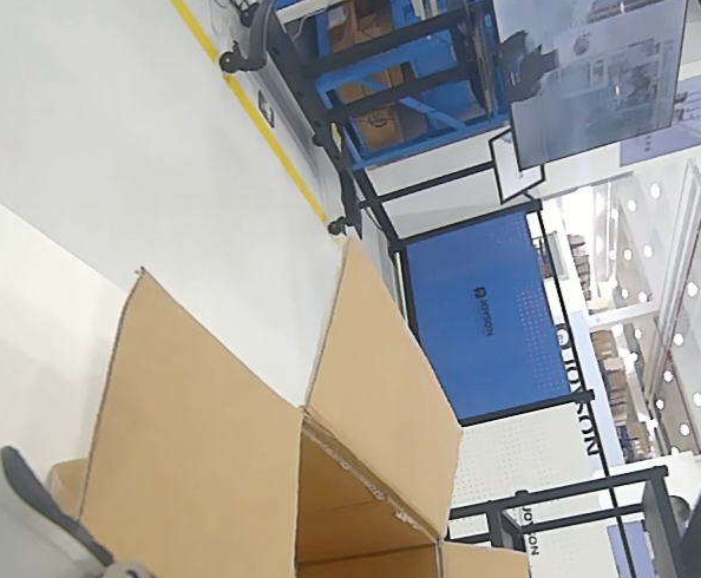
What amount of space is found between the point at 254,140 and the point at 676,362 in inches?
184.50

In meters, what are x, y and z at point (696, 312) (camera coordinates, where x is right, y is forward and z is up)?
(3.436, 5.291, -0.153)

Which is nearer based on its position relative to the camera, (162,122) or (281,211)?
(162,122)

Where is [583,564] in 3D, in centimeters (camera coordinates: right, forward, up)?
(123.6, 266.8, -144.6)

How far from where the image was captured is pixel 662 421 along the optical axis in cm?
502.1

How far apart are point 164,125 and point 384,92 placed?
4.863 ft

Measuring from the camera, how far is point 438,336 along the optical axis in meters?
3.673

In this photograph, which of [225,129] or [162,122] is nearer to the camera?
[162,122]

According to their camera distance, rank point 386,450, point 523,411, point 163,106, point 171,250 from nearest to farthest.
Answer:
point 386,450, point 171,250, point 163,106, point 523,411

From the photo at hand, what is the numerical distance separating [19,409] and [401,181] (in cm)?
364.5

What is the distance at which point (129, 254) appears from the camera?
5.057 ft

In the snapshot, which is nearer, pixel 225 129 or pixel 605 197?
pixel 225 129

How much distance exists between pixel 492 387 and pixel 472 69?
1.680 m

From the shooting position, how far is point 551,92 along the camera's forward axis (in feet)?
9.044

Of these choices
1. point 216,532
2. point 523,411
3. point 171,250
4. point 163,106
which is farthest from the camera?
point 523,411

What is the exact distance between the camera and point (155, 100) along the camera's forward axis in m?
1.922

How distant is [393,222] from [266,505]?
3.935 metres

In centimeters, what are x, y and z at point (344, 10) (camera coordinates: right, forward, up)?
(-1.5, 338.5, 143.8)

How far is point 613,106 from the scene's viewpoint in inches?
110.60

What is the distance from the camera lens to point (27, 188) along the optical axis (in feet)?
4.338

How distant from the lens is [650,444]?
488.0 cm

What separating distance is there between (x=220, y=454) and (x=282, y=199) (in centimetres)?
244.3

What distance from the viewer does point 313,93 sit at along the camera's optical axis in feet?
9.829
